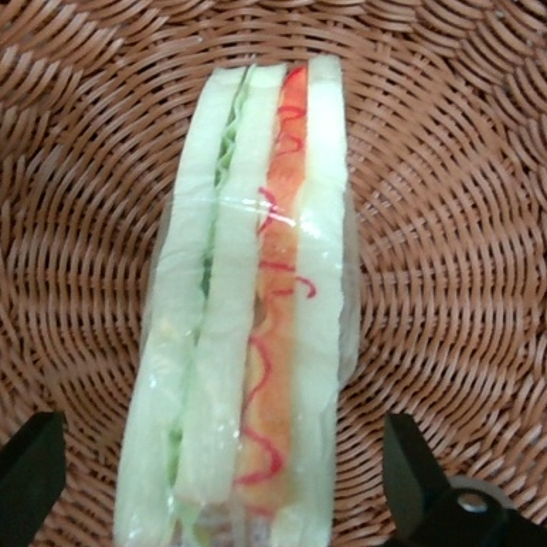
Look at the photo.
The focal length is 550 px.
Given the fingertips' 0.3 metres straight-line range, does the reddish-brown woven basket at (520, 183) lie out of range? Write 1 for yes and 0 for no. -> 0
Tell me the move, in the camera's own directions (left/right, up/down, forward/back), that brings the reddish-brown woven basket at (520, 183) to where the pale white sandwich at (244, 326) is. Give it in m. -> 0.105 metres to the left, 0.043 metres down, 0.087 metres back
